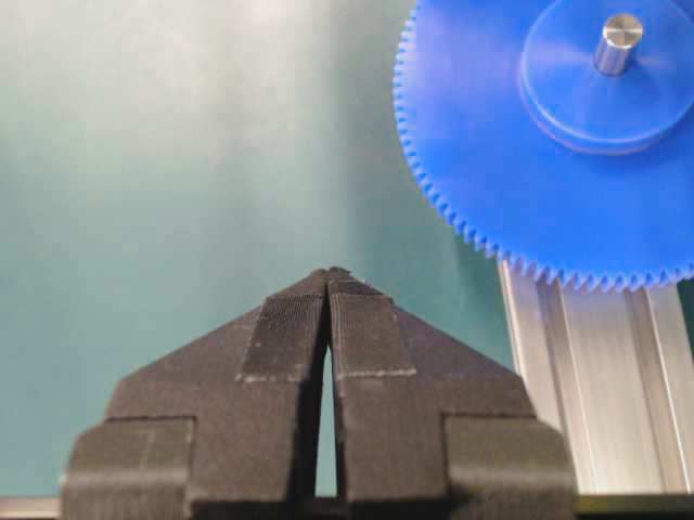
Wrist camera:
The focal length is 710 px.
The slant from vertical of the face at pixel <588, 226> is 89°.
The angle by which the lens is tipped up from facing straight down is 17°.
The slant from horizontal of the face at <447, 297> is 0°.
